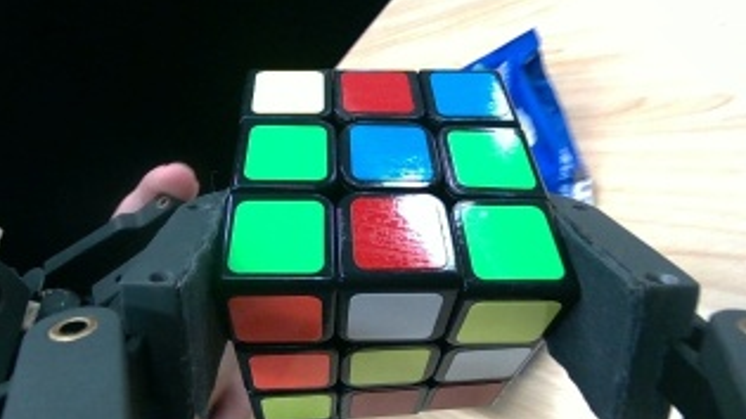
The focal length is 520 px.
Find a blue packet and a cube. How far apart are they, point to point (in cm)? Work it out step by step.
Blue packet: at (512, 60), depth ~ 30.0 cm
Cube: at (399, 282), depth ~ 7.8 cm
Offset in the image plane ~ 13.1 cm
Depth offset = 30.0 - 7.8 = 22.2 cm
Total distance = sqrt(offset in the image plane**2 + depth offset**2) = sqrt(13.1**2 + 22.2**2) = 25.8 cm
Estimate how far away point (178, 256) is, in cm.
7.3
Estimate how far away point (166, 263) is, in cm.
7.0
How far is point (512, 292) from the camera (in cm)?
7.9
